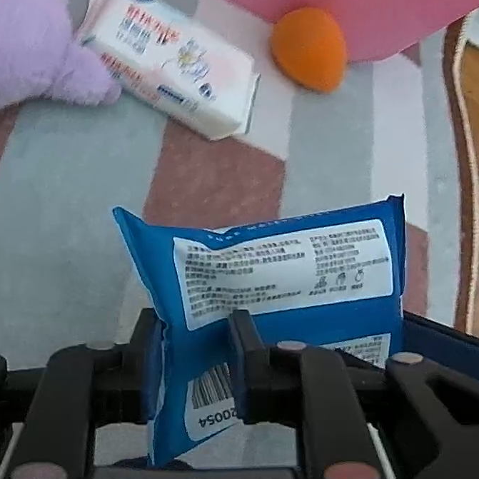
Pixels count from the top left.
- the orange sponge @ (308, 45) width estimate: 4.2 centimeters
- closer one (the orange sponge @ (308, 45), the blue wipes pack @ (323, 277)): The blue wipes pack
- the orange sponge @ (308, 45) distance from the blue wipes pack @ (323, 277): 14.4 centimeters
